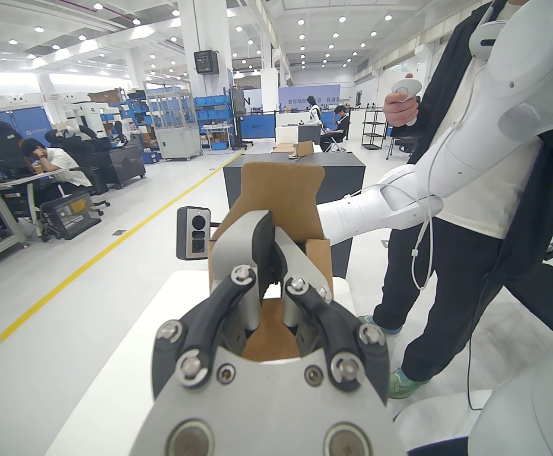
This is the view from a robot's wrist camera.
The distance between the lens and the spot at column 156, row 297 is 62.8 centimeters.
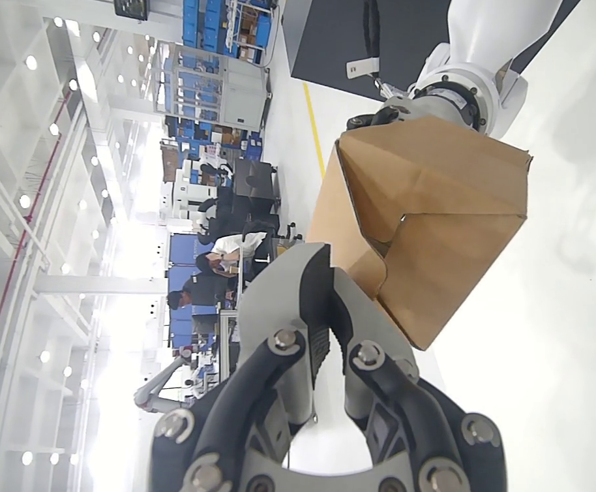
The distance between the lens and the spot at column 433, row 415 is 6.5 centimeters.
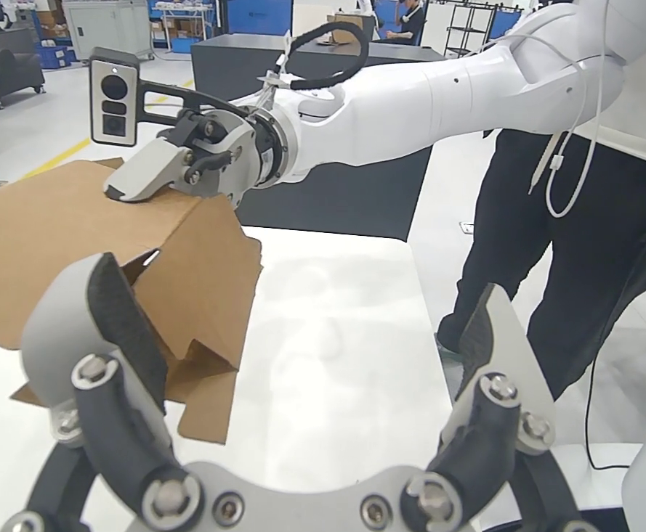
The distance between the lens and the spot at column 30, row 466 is 29.5 centimeters.
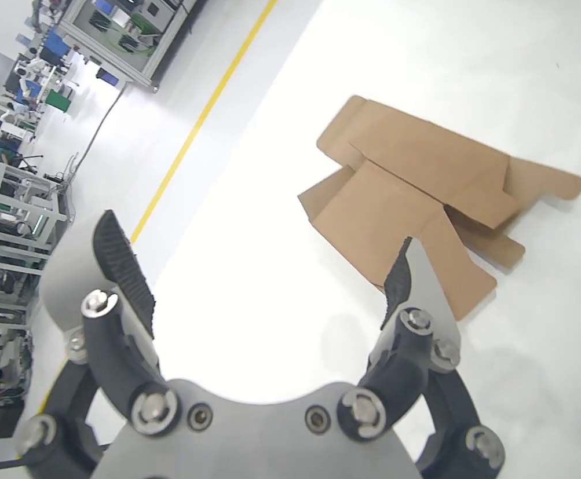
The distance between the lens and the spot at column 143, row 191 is 206.0 centimeters.
